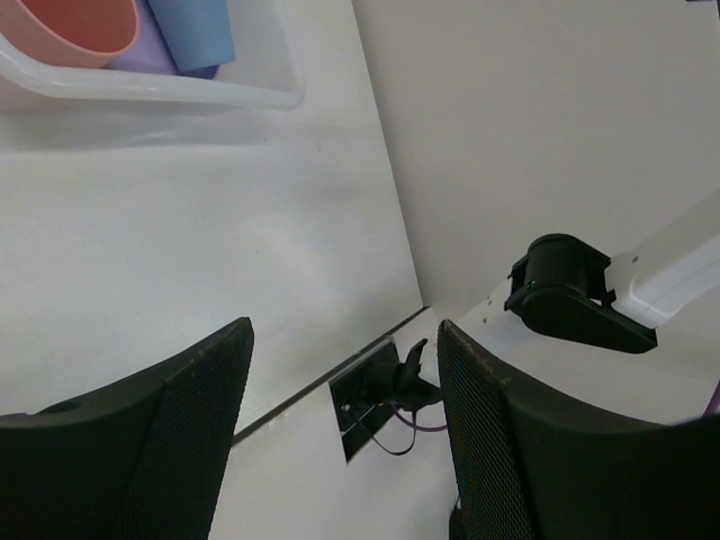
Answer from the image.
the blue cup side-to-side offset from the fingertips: left 15.9 cm
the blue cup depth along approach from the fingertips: 37.8 cm
